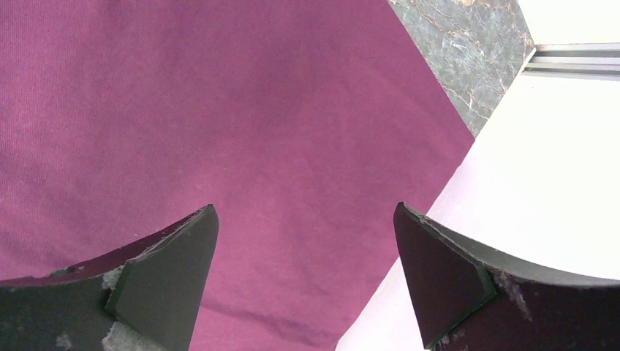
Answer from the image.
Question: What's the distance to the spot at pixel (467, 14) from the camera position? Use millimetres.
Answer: I'd say 315 millimetres.

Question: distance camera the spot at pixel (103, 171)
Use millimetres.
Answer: 210 millimetres or so.

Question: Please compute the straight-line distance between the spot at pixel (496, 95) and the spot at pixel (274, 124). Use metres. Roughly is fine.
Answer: Somewhere around 0.29 metres.

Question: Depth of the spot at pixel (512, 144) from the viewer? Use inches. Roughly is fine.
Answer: Maybe 16 inches.

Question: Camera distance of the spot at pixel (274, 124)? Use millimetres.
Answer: Close to 256 millimetres.

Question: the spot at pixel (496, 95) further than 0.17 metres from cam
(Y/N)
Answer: Y.

